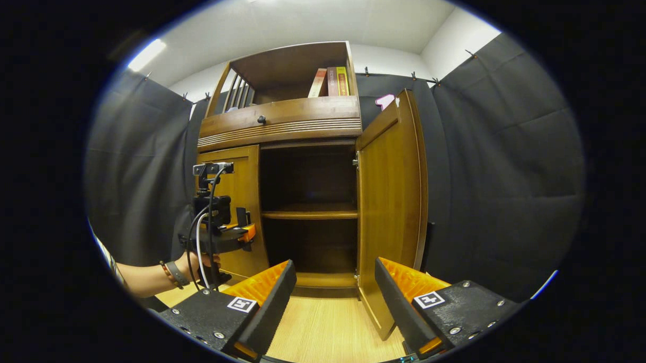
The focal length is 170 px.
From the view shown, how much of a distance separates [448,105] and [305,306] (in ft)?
4.70

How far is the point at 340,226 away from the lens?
31.60 inches

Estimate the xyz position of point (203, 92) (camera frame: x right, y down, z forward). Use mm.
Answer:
(-1174, -981, 1110)

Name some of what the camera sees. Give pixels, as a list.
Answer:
- wooden floor [326, 332]

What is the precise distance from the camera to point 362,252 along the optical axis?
0.40m

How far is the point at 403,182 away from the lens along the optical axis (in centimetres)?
18.2

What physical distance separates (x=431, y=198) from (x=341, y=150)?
662 millimetres

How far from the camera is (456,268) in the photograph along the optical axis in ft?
2.23

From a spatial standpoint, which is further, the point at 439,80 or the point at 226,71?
the point at 439,80

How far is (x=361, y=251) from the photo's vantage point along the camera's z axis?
0.41m

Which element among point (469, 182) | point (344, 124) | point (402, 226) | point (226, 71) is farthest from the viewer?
point (469, 182)

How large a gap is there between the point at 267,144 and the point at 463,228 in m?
1.11

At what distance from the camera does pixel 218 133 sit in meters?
0.48

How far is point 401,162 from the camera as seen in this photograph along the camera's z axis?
0.607 ft

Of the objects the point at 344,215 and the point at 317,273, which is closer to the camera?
the point at 344,215

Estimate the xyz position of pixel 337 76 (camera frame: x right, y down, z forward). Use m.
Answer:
(0.058, -0.505, 0.593)

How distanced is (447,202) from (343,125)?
837mm

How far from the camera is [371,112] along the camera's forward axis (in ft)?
2.98
